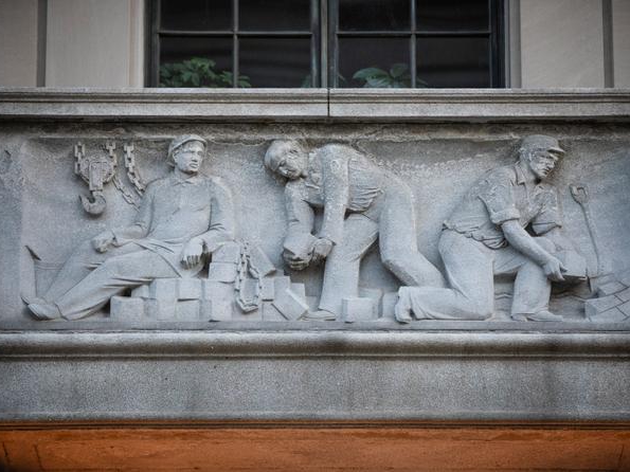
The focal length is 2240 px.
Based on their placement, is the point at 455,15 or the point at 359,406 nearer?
the point at 359,406

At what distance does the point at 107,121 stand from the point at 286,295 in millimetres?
1644

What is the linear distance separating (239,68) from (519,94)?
95.3 inches

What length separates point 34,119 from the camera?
14122 millimetres

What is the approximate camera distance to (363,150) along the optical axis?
1423 centimetres

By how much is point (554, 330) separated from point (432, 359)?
0.79 meters

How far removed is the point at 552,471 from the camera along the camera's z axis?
47.8 feet

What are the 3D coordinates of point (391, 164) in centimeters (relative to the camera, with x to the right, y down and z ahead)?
(48, -45, 1423)

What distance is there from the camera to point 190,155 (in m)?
14.0

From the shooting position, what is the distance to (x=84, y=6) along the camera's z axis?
49.8 feet

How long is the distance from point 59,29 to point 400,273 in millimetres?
3044

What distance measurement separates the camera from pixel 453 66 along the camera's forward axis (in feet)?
51.3

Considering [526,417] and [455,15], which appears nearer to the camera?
[526,417]

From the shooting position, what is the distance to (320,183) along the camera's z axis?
46.0 feet

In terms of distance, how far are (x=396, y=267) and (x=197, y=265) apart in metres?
1.22

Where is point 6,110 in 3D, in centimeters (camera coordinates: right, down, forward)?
(-192, -78, 1398)

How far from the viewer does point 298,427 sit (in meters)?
13.4

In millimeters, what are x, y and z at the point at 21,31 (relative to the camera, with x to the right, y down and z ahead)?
(-1963, -1371, 15023)

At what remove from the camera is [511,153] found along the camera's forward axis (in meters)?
14.3

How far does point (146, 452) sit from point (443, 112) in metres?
2.85
